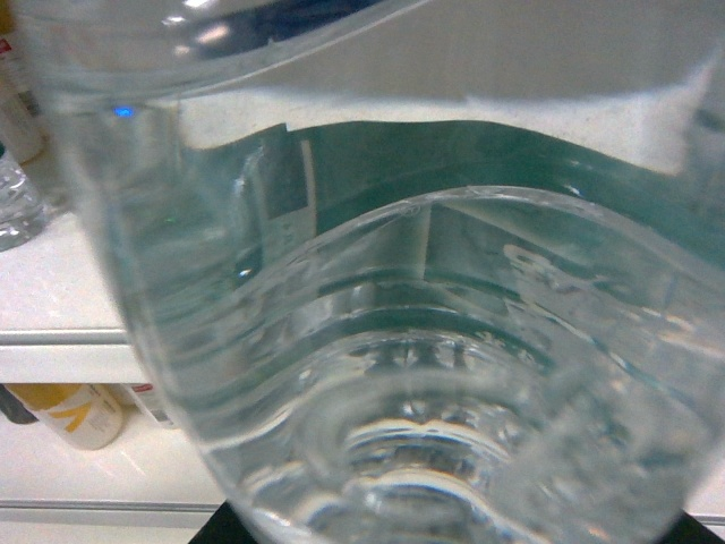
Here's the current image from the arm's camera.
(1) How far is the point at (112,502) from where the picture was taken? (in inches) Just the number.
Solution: 19.7
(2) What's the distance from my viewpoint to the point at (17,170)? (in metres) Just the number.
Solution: 0.339
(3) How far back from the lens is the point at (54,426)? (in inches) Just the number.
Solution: 19.6
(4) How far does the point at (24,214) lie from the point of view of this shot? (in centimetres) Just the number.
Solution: 35.0
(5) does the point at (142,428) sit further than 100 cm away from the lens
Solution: no
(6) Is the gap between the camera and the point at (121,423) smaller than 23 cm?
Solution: no
